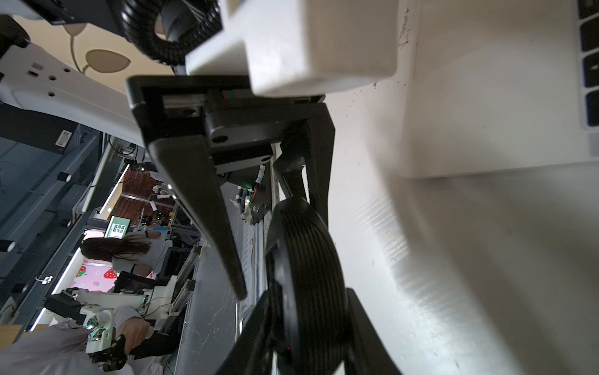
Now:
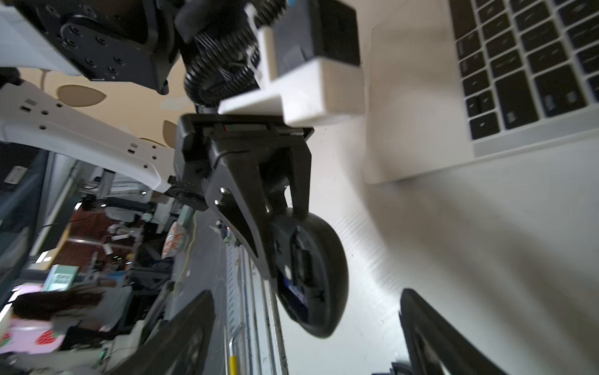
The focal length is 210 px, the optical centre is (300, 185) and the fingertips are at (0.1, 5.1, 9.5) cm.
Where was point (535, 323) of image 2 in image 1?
out of view
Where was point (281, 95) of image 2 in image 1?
[245, 42]
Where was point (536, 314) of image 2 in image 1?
out of view
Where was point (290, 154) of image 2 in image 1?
[307, 128]
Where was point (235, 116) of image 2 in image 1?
[206, 77]
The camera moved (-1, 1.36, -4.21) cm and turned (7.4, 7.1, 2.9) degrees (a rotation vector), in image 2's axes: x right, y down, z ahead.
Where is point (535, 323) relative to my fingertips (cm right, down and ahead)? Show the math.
Same point in image 1: out of view, so can't triangulate
Depth by eye: about 10.7 cm
Right of the camera: about 12.0 cm
Down from the camera: about 6.6 cm
From the fingertips = (right, down, depth) - fingertips = (12.0, 6.6, 10.7) - (0.1, 5.1, 9.5) = (11.9, 1.5, 1.2) cm
Would closing now pinch that exact spot? no
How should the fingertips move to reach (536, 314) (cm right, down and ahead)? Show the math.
Same point in image 1: out of view, so can't triangulate
Depth by eye: about 10.8 cm
Right of the camera: about 12.2 cm
Down from the camera: about 6.2 cm
From the fingertips = (right, down, depth) - fingertips = (12.2, 6.2, 10.8) - (0.1, 5.1, 9.5) = (12.1, 1.1, 1.3) cm
Would closing now pinch that exact spot? no
